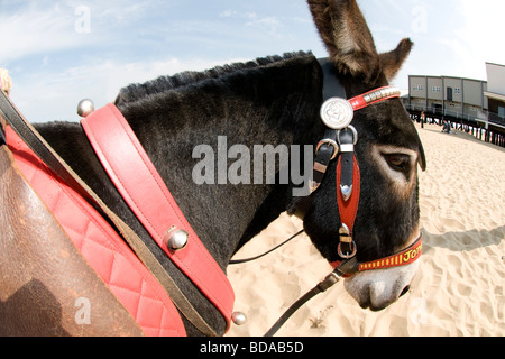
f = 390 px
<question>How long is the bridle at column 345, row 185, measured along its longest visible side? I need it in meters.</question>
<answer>About 0.395 m.</answer>
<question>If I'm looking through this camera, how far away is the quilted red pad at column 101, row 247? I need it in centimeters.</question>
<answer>About 51.0 cm.</answer>
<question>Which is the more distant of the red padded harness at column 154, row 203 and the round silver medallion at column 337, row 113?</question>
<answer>The round silver medallion.</answer>
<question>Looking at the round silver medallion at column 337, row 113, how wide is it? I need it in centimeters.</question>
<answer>About 5.6 cm.</answer>
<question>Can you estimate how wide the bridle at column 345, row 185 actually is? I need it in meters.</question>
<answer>About 0.223 m.</answer>
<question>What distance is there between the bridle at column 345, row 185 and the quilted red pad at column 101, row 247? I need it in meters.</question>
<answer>About 0.430 m.</answer>
